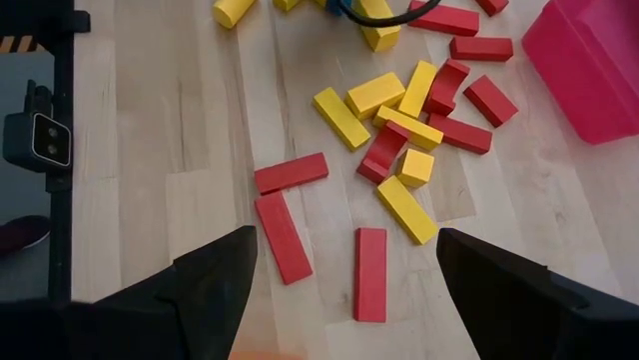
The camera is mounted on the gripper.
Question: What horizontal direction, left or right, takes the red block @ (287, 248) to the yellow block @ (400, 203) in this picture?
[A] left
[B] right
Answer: B

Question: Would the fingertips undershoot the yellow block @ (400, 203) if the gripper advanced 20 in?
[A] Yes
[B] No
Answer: B

